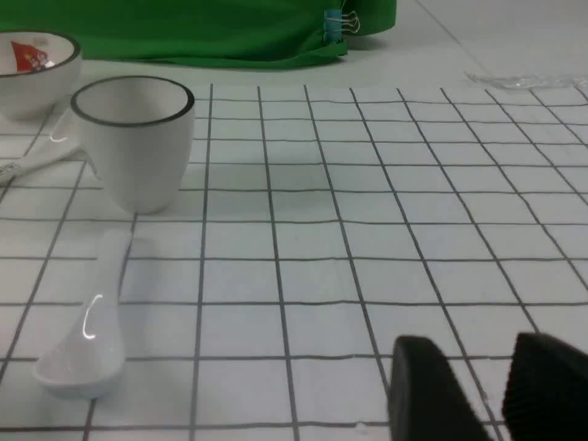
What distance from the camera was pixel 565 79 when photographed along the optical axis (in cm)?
65.7

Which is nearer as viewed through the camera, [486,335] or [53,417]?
[53,417]

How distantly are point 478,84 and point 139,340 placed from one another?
490 mm

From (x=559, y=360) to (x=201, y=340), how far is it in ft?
0.745

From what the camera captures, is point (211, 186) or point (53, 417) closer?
point (53, 417)

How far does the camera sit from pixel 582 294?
0.354 meters

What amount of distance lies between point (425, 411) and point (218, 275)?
26.4 cm

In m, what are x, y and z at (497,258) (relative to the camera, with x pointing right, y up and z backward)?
(0.136, -0.026, -0.378)

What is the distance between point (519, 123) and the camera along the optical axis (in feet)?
1.814

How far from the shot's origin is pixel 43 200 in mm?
390

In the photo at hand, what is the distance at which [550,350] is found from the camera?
0.100 m

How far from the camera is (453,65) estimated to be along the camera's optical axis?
673mm

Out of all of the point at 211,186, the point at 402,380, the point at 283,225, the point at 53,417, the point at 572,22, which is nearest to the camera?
the point at 402,380

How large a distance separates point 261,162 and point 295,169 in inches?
1.15

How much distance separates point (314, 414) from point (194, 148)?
0.269 metres

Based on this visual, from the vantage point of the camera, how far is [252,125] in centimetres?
50.9

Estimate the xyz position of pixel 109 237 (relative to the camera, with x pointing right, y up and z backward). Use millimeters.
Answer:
(-120, -11, -358)

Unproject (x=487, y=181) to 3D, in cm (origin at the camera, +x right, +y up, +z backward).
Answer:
(15.6, 3.1, -45.9)

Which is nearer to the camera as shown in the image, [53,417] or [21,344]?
[53,417]

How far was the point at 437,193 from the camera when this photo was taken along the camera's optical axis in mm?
438

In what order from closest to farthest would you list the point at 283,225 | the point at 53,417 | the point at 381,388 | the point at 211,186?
the point at 53,417 < the point at 381,388 < the point at 283,225 < the point at 211,186

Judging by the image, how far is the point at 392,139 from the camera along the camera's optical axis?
1.663 ft

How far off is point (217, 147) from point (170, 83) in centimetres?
9.9
